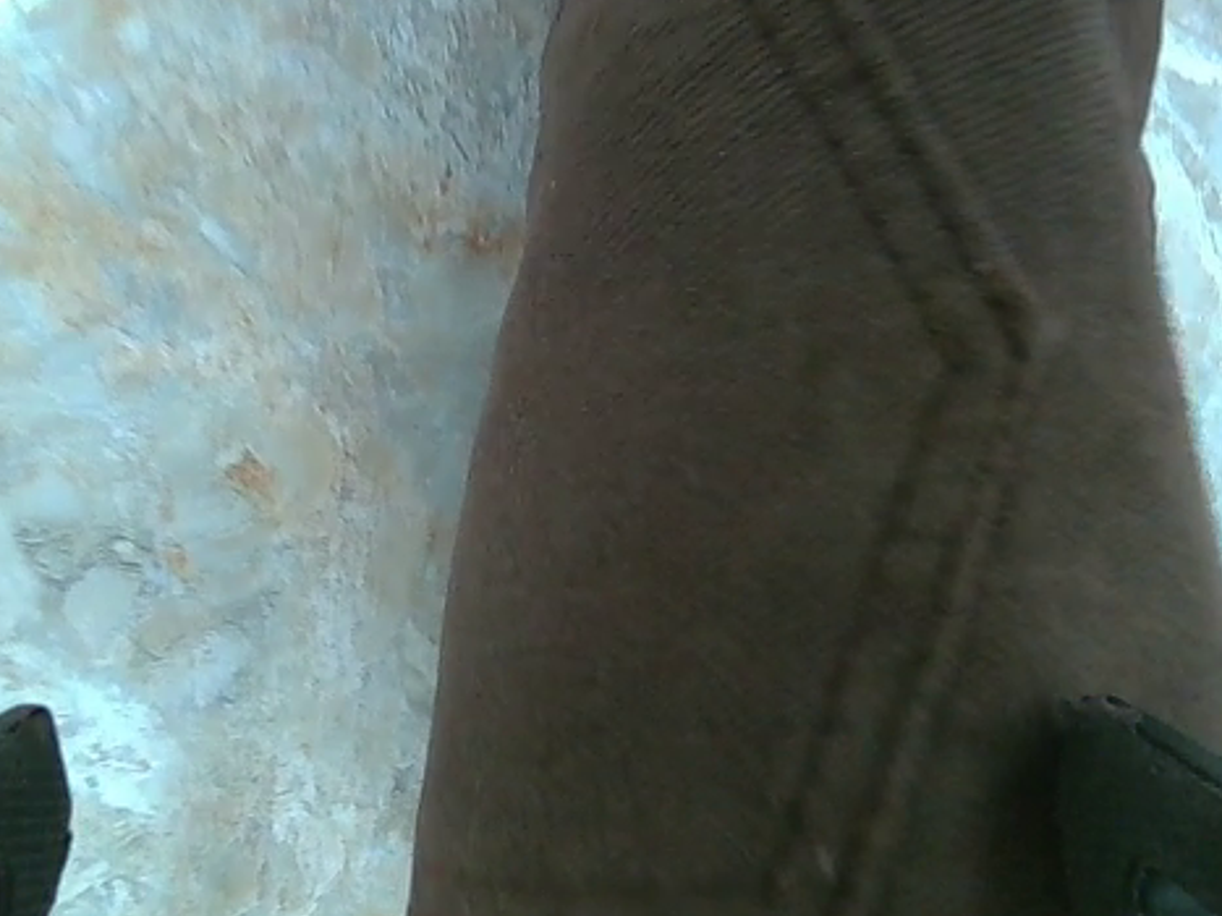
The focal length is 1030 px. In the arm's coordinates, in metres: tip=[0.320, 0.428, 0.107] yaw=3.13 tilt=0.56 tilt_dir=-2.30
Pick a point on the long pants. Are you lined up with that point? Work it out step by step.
Long pants: at (791, 409)
Spot straight below the gripper: (495, 700)
Offset right in the image ≈ 0.027 m
Offset up in the image ≈ 0.031 m
Image right, in the arm's axes = (cos(yaw), sin(yaw)) = (cos(3.13), sin(3.13)) = (-1.000, 0.012)
Image up, in the arm's axes = (-sin(yaw), cos(yaw)) = (-0.012, -1.000)
Move = offset right × image right + offset up × image up = 0.027 × (-1.000, 0.012) + 0.031 × (-0.012, -1.000) = (-0.027, -0.031) m
Target = tip + move = (0.320, 0.428) + (-0.027, -0.031) = (0.293, 0.397) m
Length of the move = √((-0.027)² + (-0.031)²) = 0.041 m
Lined up (within 0.02 m)? 0.041 ≥ 0.02, so no
